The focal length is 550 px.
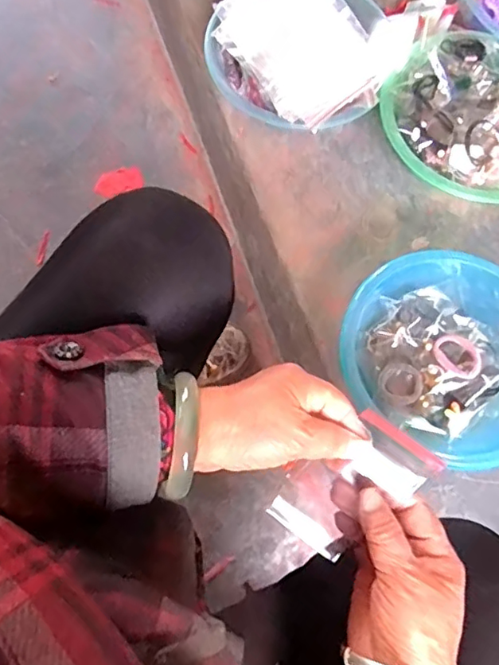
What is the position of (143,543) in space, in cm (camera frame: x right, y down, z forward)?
(-7.2, 14.0, 37.4)

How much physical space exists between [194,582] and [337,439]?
132mm

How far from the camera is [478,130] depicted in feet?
2.147

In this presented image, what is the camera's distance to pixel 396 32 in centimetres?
73.8

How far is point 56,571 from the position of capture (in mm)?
233

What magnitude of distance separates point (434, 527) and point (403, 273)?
0.320m

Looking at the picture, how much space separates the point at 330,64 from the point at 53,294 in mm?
457

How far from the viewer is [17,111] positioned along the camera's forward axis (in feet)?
2.974

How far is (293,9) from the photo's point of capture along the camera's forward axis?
635 mm

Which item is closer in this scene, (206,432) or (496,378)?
(206,432)

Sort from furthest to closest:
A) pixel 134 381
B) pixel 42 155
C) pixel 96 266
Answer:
pixel 42 155 > pixel 96 266 > pixel 134 381

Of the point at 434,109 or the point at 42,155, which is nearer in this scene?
the point at 434,109

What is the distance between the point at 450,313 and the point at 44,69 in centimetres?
79.6

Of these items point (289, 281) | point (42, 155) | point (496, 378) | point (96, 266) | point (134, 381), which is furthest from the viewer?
point (42, 155)

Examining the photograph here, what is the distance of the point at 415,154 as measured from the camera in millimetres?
669

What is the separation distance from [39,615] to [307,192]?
589mm

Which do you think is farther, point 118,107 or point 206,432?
point 118,107

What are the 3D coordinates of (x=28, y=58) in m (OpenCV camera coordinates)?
(-0.397, -0.493, 0.929)

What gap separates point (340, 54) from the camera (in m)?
0.641

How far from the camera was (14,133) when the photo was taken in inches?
35.39

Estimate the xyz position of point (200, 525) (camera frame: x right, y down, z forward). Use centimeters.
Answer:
(-7.0, 26.6, 78.2)

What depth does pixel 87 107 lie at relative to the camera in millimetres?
928

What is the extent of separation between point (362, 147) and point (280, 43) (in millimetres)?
180
